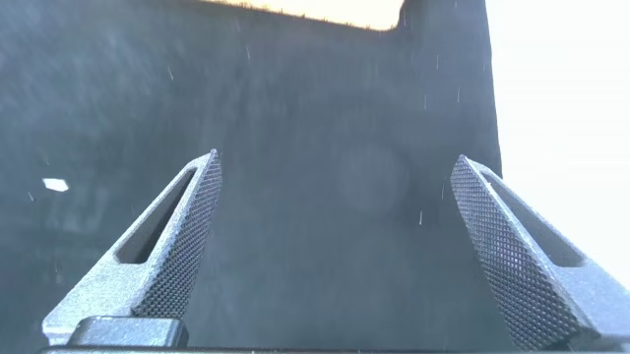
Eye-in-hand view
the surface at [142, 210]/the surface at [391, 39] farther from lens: The surface at [391, 39].
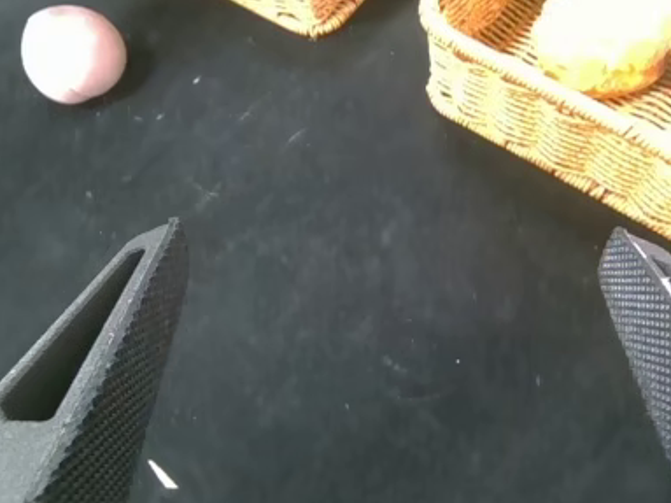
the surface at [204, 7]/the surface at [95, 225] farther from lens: The surface at [204, 7].
